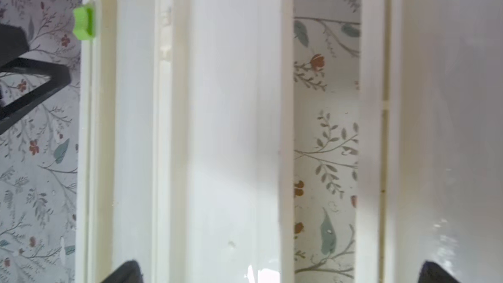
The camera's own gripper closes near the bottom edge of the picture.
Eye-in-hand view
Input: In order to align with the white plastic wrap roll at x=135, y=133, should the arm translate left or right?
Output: Left, as far as I can tell.
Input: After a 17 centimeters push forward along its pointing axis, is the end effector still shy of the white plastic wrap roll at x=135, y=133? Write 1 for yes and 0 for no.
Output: 0
